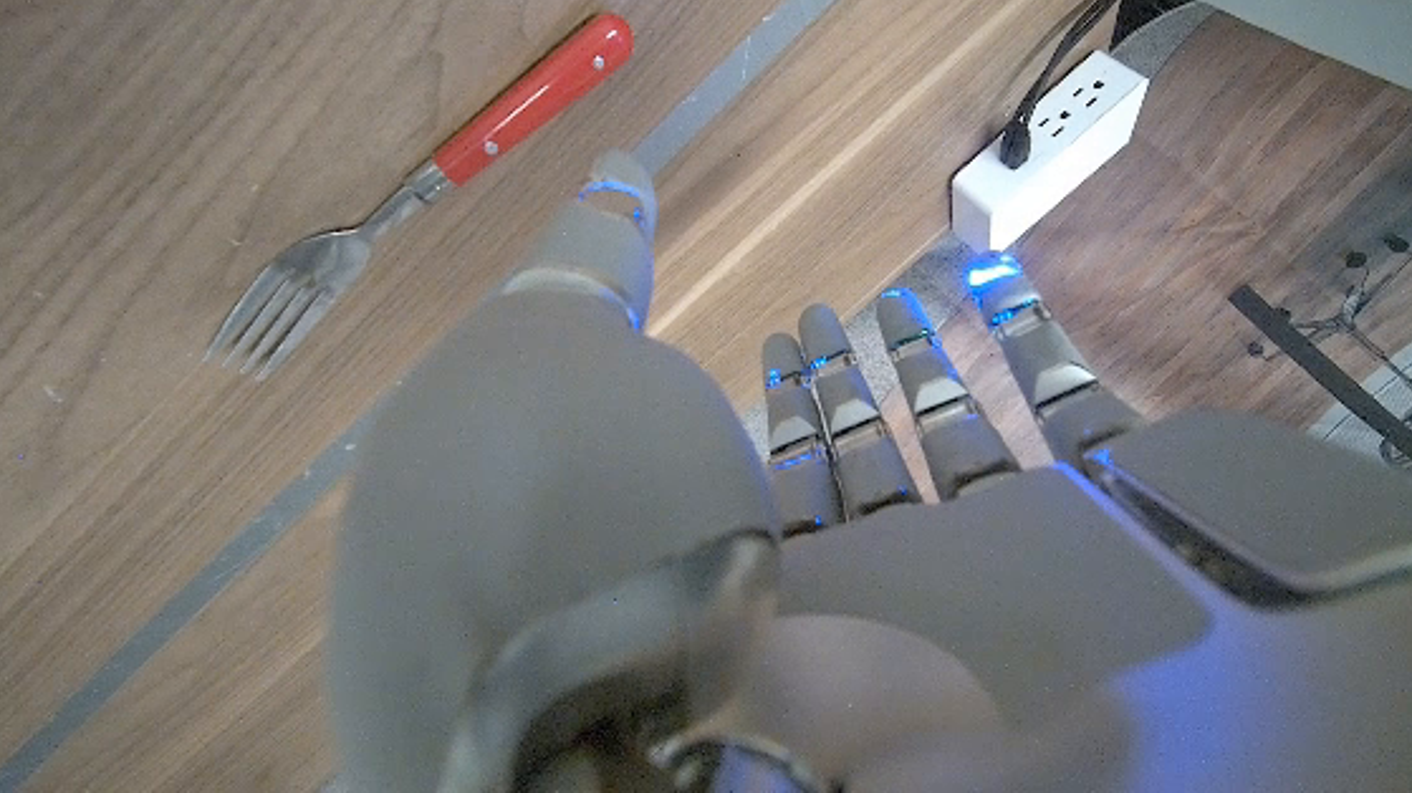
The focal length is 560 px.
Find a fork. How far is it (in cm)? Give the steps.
Position in the image: (299, 286)
Opposite edges: (223, 358), (614, 15)
Size in pixels = √((614 - 223)² + (358 - 15)²) = 520 px
Physical size ≈ 19.7 cm
Depth = focal length · physical size / size in pixels = 560 · 19.7 / 520 = 21.2 cm
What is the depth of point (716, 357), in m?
0.42
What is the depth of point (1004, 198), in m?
0.41
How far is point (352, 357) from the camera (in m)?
0.26
